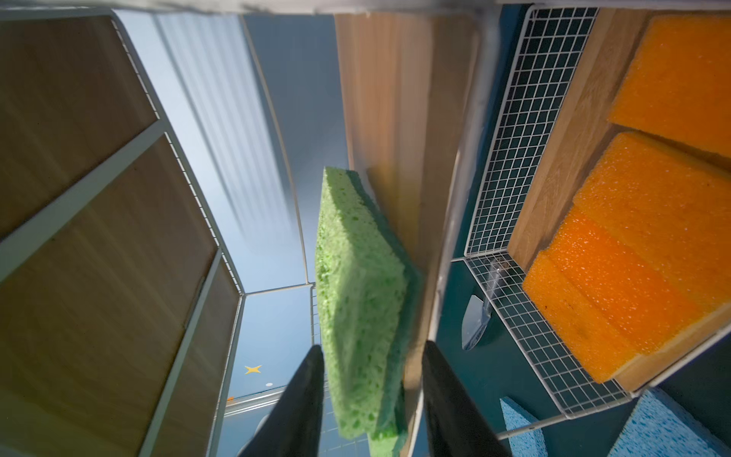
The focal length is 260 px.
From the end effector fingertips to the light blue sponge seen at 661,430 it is 32.5 centimetres.
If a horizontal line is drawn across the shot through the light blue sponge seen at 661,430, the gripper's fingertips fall above it.
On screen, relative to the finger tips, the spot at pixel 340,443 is lower.
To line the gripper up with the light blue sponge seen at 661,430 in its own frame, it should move 26.3 centimetres to the right and 18.3 centimetres down.
